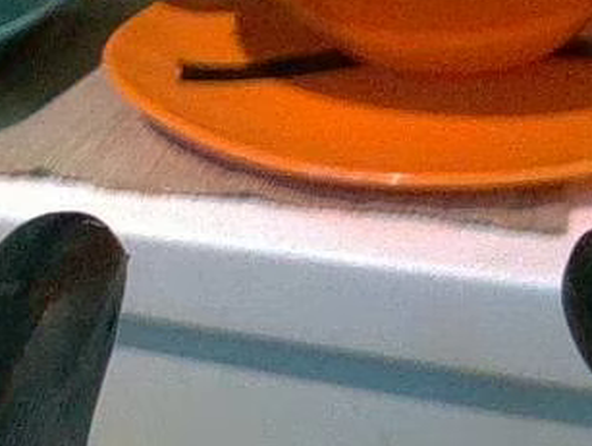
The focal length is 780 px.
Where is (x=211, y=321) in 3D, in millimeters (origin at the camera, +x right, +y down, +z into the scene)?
(-24, 28, 222)

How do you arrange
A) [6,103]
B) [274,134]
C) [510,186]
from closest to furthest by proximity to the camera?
[510,186]
[274,134]
[6,103]

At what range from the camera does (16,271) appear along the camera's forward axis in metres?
0.082

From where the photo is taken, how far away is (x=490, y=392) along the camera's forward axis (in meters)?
0.213

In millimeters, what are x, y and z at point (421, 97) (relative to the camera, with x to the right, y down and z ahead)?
(38, -38, 236)

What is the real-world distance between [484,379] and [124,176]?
116mm

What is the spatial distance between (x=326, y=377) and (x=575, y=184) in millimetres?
91

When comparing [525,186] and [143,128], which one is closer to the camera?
[525,186]

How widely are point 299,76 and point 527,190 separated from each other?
9.0 centimetres

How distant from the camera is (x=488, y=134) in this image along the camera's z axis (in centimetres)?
21.3

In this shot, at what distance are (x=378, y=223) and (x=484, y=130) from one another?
44mm

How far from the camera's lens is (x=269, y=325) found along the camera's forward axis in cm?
21.4

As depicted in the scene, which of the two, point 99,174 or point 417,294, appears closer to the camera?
point 417,294

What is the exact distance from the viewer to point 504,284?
17.9 centimetres

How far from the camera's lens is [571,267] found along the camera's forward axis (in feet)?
0.331

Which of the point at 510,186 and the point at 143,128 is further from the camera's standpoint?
the point at 143,128

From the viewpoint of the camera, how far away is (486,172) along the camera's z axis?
0.606ft

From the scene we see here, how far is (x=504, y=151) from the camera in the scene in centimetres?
20.1

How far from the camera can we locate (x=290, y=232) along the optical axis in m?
0.201

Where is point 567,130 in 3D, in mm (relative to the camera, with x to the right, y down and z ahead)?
(72, -25, 206)

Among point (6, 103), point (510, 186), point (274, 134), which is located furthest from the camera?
point (6, 103)

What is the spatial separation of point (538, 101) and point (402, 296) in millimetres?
76
